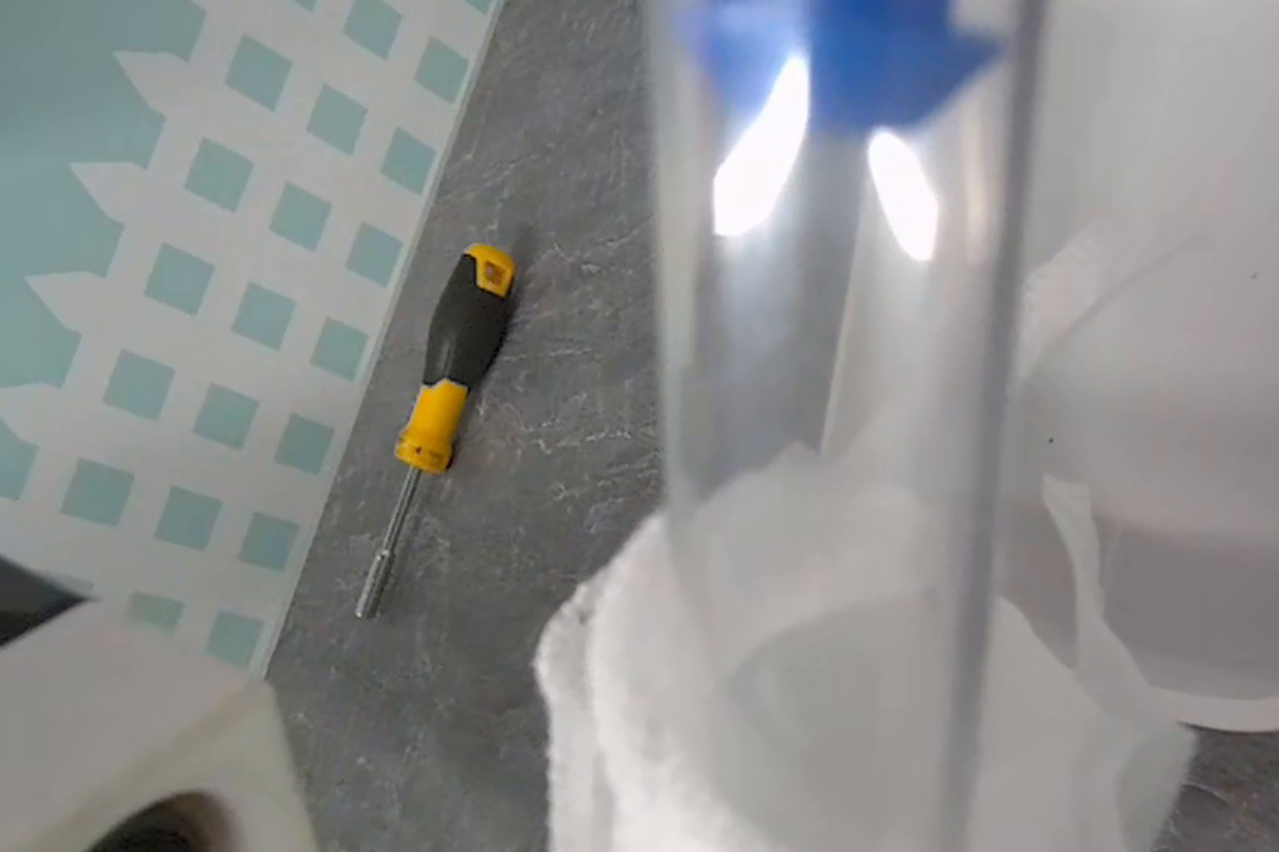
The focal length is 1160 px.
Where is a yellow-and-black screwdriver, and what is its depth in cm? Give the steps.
Position in the image: (472, 308)
Edges: (359, 617), (497, 248)
Size in the image = √((497 - 359)² + (617 - 248)²) = 394 px
True size ≈ 18.4 cm
Depth = focal length · true size / size in the image = 1160 · 18.4 / 394 = 54.2 cm
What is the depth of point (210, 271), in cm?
66.5
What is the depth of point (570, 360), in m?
0.535
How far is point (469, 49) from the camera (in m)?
0.754
